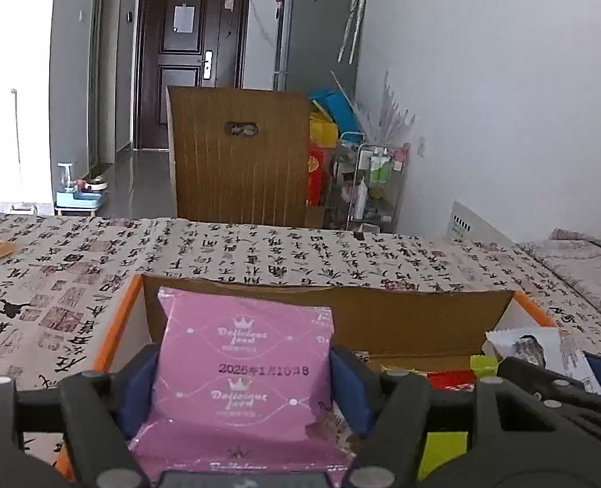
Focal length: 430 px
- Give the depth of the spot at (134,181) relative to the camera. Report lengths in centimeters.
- Approximately 328.4 cm.
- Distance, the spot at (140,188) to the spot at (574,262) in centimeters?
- Approximately 306.2 cm.
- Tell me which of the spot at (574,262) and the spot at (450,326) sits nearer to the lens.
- The spot at (450,326).
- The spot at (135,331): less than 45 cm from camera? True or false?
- True.
